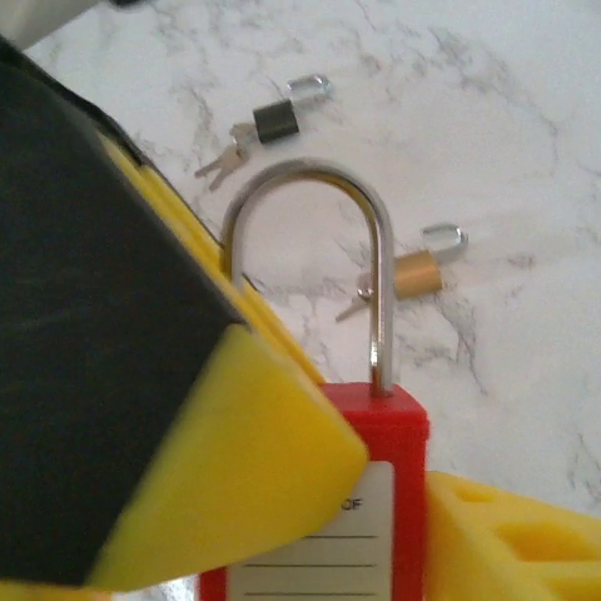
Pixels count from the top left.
**OK, so which way does the brass padlock located at <418, 271> need to be slid to line up with the gripper, left or right in this view?**
left

**In the photo, does the black padlock located at <277, 119> lie right or left of the brass padlock located at <418, 271>?**
left

**To steer the gripper away from the black padlock located at <277, 119>, which vertical direction in the image is correct?**
down

**Hey, in this wrist-cam shot, is the black padlock located at <277, 119> down or up from the brass padlock located at <418, 271>?**
up

